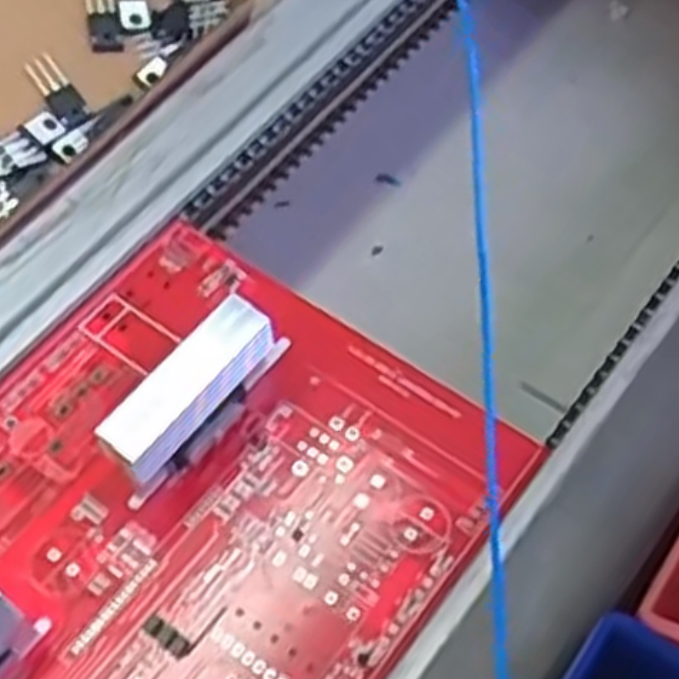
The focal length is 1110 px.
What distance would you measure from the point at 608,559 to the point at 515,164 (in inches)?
11.15

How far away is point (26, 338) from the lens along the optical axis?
480mm

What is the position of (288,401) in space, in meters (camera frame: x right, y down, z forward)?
(-0.021, 0.025, 0.456)

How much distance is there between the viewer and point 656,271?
627mm

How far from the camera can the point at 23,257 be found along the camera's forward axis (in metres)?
0.492

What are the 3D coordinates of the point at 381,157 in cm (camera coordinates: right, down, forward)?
(2.5, -10.7, 65.0)

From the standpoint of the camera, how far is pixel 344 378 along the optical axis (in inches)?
18.08

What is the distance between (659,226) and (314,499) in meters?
0.311

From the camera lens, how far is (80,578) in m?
0.419

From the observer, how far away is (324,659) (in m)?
0.398

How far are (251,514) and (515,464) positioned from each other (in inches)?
4.12

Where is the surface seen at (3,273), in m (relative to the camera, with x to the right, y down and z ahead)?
(-0.146, -0.029, 0.486)

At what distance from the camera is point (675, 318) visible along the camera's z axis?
45.4cm

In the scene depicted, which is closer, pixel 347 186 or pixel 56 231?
pixel 56 231

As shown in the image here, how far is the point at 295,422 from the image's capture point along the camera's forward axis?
1.477 ft

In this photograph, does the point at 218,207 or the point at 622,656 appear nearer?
the point at 622,656

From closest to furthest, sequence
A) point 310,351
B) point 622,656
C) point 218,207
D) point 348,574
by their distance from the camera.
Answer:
point 622,656
point 348,574
point 310,351
point 218,207

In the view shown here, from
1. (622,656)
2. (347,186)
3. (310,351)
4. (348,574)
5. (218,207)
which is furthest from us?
(347,186)

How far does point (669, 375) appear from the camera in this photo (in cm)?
44.2

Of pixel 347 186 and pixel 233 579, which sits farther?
pixel 347 186

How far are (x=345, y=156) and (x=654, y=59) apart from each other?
0.761 ft

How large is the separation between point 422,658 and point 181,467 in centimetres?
12.0

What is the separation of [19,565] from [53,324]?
110 mm
